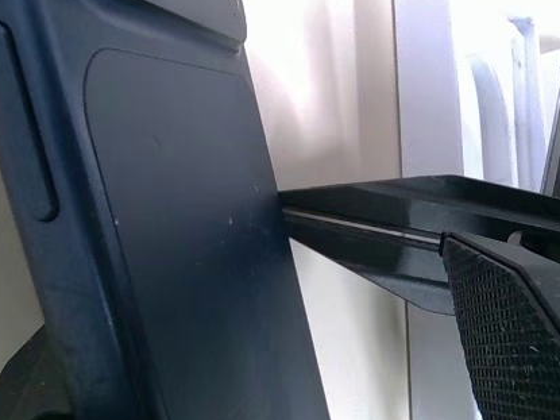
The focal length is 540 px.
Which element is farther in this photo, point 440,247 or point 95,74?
point 440,247

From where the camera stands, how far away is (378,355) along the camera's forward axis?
17.6 centimetres

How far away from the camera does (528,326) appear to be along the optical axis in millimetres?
72

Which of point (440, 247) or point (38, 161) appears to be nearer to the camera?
point (38, 161)

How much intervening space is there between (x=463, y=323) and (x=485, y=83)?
0.173 metres

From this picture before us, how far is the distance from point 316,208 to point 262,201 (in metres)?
0.018

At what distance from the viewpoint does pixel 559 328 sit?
0.067 meters

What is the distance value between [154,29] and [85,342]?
0.153 feet

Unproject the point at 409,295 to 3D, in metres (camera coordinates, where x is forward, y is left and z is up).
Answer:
(0.130, -0.031, -0.021)

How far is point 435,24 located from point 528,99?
0.309 feet

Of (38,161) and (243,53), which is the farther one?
(243,53)

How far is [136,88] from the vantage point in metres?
0.069

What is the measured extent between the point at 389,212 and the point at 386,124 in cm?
7.5

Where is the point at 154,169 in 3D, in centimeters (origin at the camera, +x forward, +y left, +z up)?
(7.0, 1.6, 0.5)

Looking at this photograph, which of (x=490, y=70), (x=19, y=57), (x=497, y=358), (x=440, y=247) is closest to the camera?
(x=19, y=57)

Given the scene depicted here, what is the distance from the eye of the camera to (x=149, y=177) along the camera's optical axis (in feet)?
0.222

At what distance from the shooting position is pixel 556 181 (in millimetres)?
156

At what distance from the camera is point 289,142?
147 mm

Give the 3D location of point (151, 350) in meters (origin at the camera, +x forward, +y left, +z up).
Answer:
(0.061, 0.015, -0.016)

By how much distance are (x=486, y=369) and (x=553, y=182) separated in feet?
0.309

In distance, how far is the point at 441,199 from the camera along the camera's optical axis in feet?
0.405

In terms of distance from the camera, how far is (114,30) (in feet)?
0.218

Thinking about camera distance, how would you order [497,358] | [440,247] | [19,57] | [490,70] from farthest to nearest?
[490,70] > [440,247] > [497,358] > [19,57]
